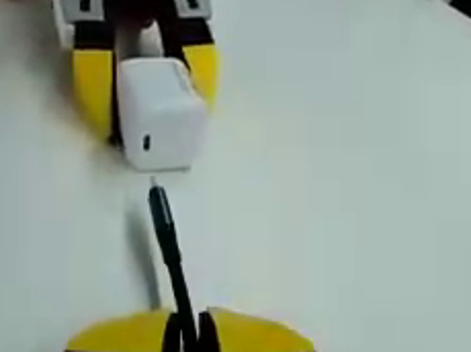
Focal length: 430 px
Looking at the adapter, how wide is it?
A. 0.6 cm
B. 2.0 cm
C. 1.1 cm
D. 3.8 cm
D
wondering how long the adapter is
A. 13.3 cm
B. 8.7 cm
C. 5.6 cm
C
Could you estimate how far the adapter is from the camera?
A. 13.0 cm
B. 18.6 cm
B
